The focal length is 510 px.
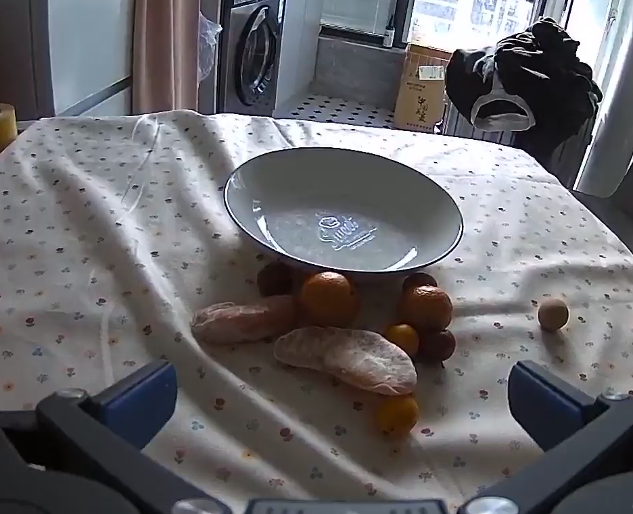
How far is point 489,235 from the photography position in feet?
1.57

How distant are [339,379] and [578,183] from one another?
4.500ft

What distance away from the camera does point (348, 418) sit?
11.48 inches

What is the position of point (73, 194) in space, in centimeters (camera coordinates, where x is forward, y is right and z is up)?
(44.0, -23.3, 5.8)

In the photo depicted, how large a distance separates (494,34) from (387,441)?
2826 mm

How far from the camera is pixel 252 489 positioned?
243mm

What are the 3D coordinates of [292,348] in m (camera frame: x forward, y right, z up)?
(0.315, -0.015, -0.058)

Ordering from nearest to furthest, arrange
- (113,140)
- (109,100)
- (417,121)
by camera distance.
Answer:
(113,140) < (109,100) < (417,121)

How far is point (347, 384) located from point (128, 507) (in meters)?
0.26

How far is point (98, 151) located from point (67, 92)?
603 mm

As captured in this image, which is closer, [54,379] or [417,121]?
[54,379]

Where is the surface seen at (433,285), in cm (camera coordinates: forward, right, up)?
(37.6, 8.8, -2.2)

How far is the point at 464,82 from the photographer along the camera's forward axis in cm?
129.1

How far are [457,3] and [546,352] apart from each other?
272.1 centimetres

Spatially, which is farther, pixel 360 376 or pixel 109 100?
pixel 109 100

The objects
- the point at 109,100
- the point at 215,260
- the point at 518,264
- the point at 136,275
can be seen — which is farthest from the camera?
the point at 109,100

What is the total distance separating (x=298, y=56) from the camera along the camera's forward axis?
247.1cm

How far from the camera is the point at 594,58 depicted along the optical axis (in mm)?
1456

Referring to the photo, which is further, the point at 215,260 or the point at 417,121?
the point at 417,121

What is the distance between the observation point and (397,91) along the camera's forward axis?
8.929 ft

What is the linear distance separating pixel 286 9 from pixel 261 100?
0.46 m

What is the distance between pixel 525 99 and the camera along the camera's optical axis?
121.9cm

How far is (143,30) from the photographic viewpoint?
1.16m
